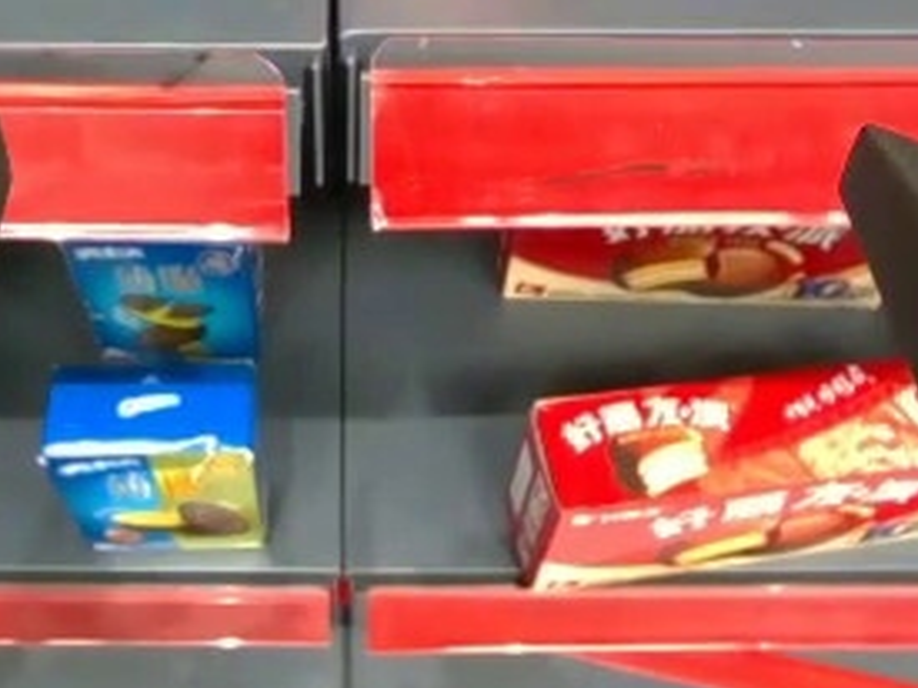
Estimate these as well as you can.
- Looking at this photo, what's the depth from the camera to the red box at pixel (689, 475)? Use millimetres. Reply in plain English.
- The red box at pixel (689, 475) sits 463 mm from the camera.
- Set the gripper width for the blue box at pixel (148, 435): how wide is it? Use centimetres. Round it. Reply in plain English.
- The span of the blue box at pixel (148, 435) from edge to edge is 9 cm.
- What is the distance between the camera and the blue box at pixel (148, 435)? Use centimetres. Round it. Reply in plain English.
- Looking through the camera, the blue box at pixel (148, 435) is about 45 cm away.
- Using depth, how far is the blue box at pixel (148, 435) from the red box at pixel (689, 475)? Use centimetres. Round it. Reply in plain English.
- Measured point to point, the blue box at pixel (148, 435) and the red box at pixel (689, 475) are 23 cm apart.
